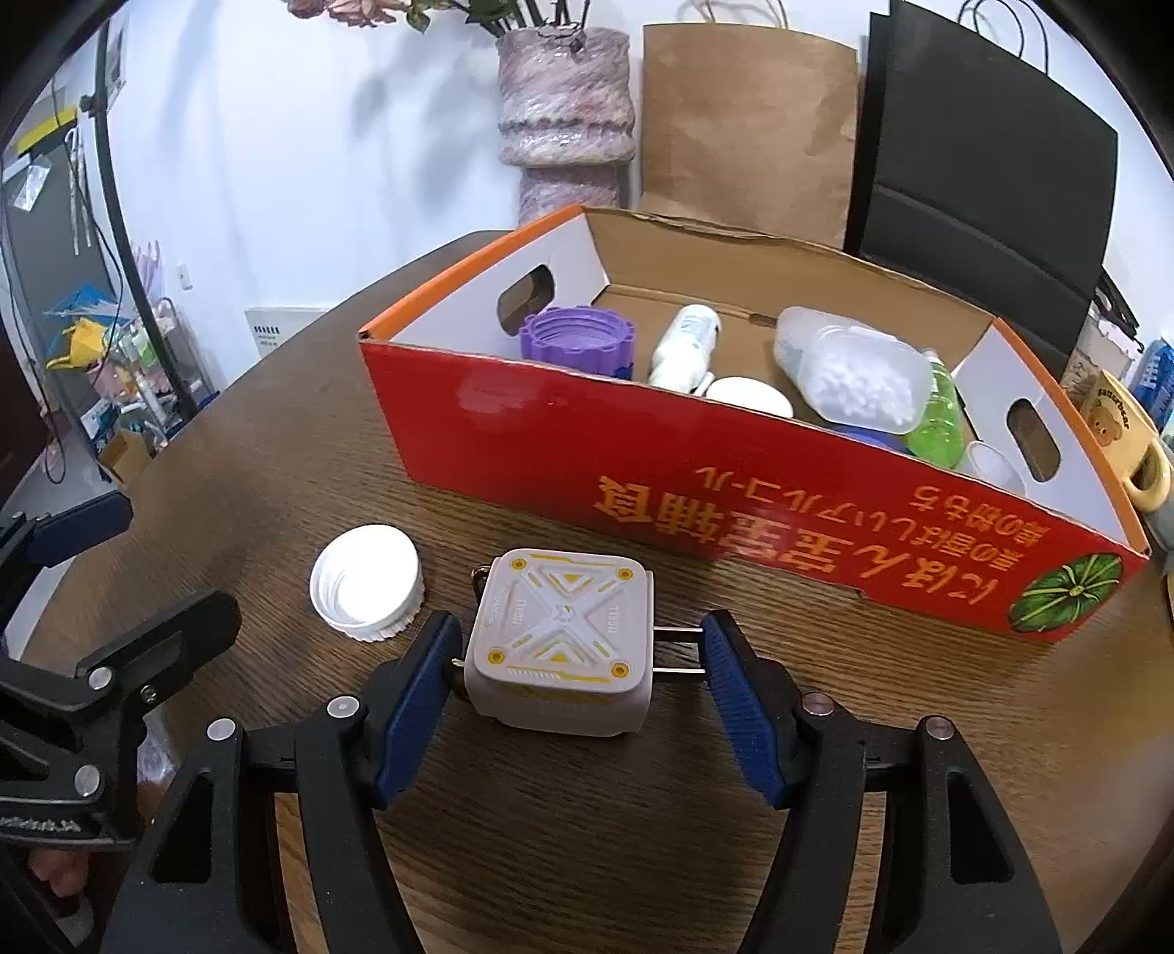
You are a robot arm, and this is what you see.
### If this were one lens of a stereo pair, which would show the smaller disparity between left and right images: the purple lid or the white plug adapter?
The purple lid.

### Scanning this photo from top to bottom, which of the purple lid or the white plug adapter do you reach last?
The white plug adapter.

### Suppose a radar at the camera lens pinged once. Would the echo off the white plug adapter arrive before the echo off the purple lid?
Yes.

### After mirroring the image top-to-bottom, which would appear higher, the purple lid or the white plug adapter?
The white plug adapter.

